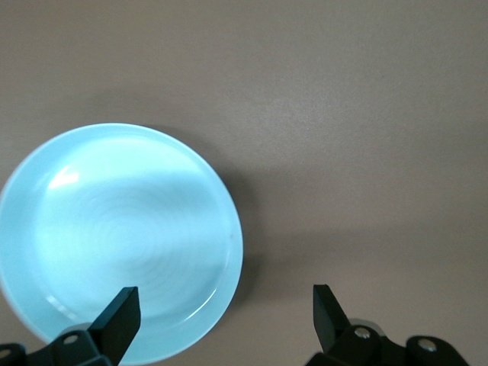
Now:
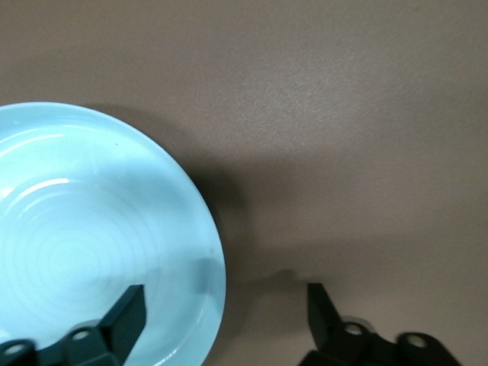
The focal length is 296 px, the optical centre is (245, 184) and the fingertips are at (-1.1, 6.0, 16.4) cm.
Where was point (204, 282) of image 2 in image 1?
[223, 260]
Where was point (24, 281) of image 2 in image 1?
[87, 253]
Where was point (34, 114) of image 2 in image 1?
[111, 131]
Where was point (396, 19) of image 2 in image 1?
[369, 82]
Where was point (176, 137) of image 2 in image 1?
[211, 152]
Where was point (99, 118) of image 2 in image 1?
[157, 135]
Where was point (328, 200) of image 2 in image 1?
[317, 204]
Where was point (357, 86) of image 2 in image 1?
[341, 125]
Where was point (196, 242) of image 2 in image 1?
[220, 230]
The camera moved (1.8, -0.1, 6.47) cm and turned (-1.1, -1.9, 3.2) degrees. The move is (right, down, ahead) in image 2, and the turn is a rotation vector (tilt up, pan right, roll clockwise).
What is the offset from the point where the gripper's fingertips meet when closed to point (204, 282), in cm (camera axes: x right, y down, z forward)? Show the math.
Match in image 1: (223, 260)
Lens distortion: small
Corrected for the turn = (223, 260) rotated by (1.1, 1.9, -3.2) degrees = (237, 255)
Shift in x = 237 - 204 = 33 px
Pixels from centre = 237 - 245 = -8 px
Depth = (focal length * move right - pixels from centre * move ahead) / shift = (296 * 1.8 - (-8) * 6.47) / 33 = (532.8 - (-51.76)) / 33 = 584.56 / 33 = 17.7 cm
Right of the camera = (x - centre x) * depth / focal length = (204 - 245) * 17.7 / 296 = -2.5 cm
Down from the camera = (y - centre y) * depth / focal length = (282 - 184) * 17.7 / 296 = 5.9 cm
From the fingertips = (right, down, depth) - fingertips = (-2.5, 5.9, 17.7) - (-1.1, 6.0, 16.4) = (-1.4, -0.1, 1.3) cm
Would closing now pinch that exact spot? maybe
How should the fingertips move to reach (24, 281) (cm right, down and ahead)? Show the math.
Match in image 1: (87, 253)
Lens distortion: small
Corrected for the turn = (87, 253) rotated by (1.1, 1.9, -3.2) degrees = (104, 254)
Shift in x = 104 - 24 = 80 px
Pixels from centre = 104 - 245 = -141 px
Depth = (focal length * move right - pixels from centre * move ahead) / shift = (296 * 1.8 - (-141) * 6.47) / 80 = (532.8 - (-912.27)) / 80 = 1445.07 / 80 = 18.1 cm
Right of the camera ~ -13.8 cm
Down from the camera ~ 6.0 cm
From the fingertips = (right, down, depth) - fingertips = (-13.8, 6.0, 18.1) - (-1.1, 6.0, 16.4) = (-12.7, 0.0, 1.7) cm
Would closing now pinch that exact spot? no
